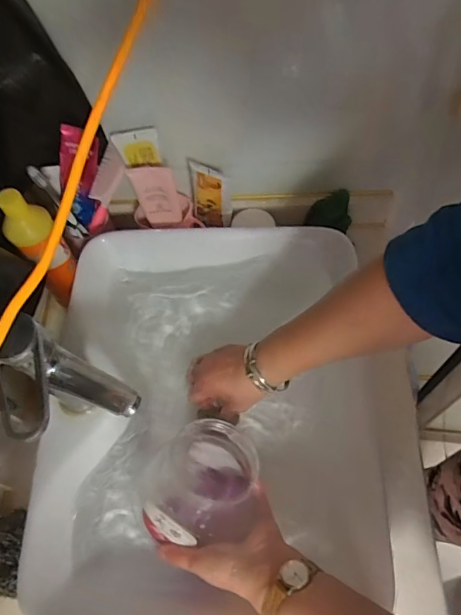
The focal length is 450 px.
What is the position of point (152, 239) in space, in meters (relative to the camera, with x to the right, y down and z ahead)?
(-0.099, -0.085, 0.595)

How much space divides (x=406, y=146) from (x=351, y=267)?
17.3 centimetres

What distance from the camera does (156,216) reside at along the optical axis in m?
0.623

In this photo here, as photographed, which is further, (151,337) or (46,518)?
(151,337)

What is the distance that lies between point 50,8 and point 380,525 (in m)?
0.685

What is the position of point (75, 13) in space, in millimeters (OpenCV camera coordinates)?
(-179, -338, 565)

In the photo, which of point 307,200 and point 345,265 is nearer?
point 345,265

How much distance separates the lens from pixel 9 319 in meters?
0.334

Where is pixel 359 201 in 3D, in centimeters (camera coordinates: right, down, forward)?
(19.2, -15.5, 69.1)

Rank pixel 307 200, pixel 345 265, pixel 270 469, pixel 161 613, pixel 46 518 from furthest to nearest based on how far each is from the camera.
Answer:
1. pixel 307 200
2. pixel 345 265
3. pixel 270 469
4. pixel 46 518
5. pixel 161 613

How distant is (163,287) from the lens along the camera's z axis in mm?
634

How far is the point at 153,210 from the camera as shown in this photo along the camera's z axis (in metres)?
0.616

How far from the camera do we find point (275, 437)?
1.754 feet

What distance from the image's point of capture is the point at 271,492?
489mm

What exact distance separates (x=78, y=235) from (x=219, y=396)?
1.022 feet

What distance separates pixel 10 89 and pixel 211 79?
224mm

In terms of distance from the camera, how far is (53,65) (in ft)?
1.703

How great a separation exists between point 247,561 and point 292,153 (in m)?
0.511

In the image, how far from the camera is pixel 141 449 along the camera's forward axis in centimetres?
52.1

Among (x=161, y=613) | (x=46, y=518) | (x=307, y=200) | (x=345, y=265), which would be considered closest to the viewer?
(x=161, y=613)

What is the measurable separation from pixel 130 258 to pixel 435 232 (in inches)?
15.07

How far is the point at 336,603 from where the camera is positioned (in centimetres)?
31.5

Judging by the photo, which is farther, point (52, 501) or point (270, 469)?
point (270, 469)
